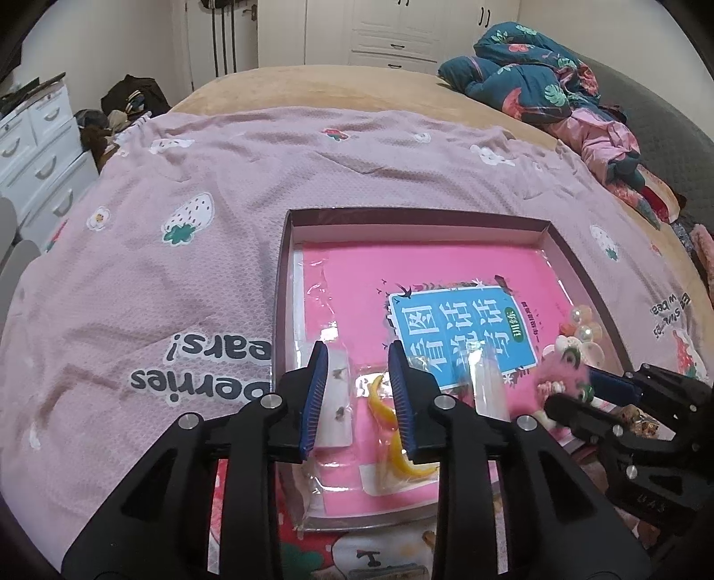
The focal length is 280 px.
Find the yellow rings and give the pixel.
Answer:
(392, 424)

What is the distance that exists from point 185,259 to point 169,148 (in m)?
0.297

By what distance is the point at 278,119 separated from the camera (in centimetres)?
42.0

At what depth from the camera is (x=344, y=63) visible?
1802 mm

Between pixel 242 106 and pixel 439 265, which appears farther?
pixel 242 106

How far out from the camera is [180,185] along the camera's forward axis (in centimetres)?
27.8

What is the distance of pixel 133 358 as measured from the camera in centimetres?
15.3

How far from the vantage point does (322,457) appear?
142 millimetres

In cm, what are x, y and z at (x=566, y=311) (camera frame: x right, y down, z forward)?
(22.5, 2.9, 23.1)

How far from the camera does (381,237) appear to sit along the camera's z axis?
0.254 m

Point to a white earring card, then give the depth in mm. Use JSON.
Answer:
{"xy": [337, 402], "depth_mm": 156}

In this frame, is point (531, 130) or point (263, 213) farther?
point (531, 130)

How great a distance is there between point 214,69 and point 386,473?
3.367 meters

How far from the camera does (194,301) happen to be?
0.614ft

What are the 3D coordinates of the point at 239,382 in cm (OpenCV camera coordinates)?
(-7.6, 6.4, 16.0)

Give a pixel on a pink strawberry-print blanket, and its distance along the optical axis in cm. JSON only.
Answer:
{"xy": [147, 250], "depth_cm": 21.1}

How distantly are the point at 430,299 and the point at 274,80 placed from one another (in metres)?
1.027

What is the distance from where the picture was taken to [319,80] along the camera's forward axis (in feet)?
2.577

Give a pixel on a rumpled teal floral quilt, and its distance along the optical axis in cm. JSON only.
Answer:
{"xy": [536, 80], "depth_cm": 68.3}

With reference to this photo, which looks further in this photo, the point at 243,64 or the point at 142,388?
the point at 243,64

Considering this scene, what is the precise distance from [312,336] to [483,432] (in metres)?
0.146
